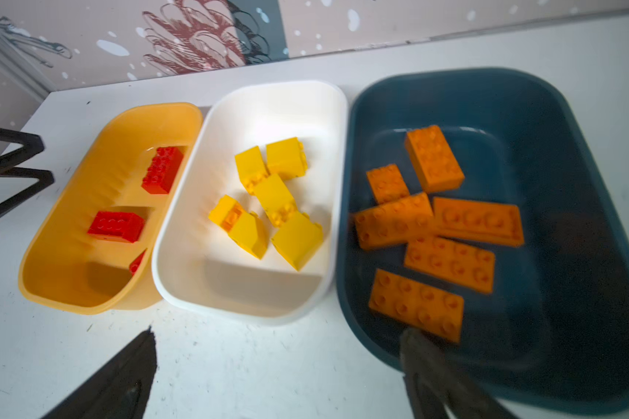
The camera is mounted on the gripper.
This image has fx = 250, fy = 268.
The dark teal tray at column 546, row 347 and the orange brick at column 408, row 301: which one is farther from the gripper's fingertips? the dark teal tray
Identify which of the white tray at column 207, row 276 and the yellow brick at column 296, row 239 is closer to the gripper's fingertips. the yellow brick
